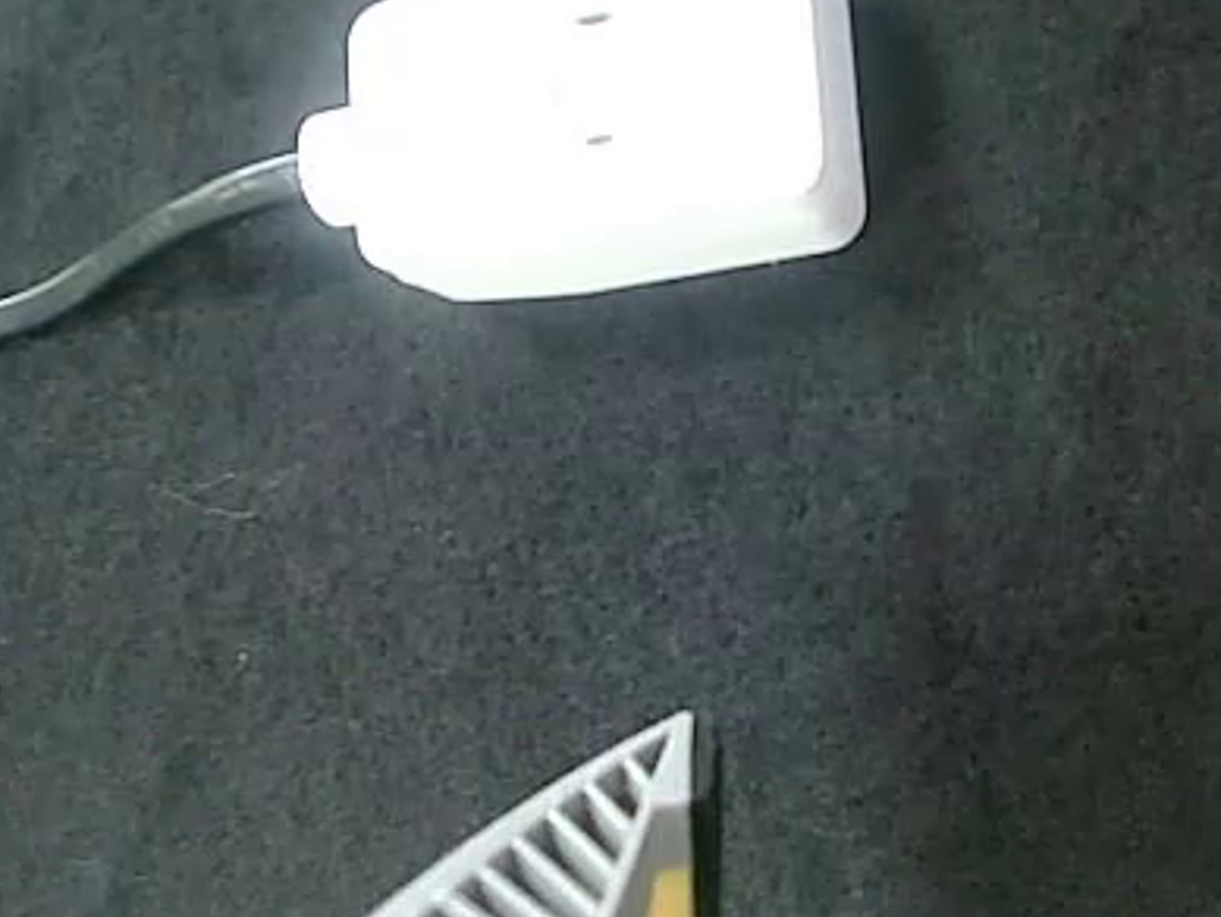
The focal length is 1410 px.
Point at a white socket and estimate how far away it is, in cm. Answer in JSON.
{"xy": [594, 98], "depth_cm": 11.6}
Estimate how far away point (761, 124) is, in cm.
11.2
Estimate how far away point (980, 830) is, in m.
0.120
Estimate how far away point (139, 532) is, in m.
0.151
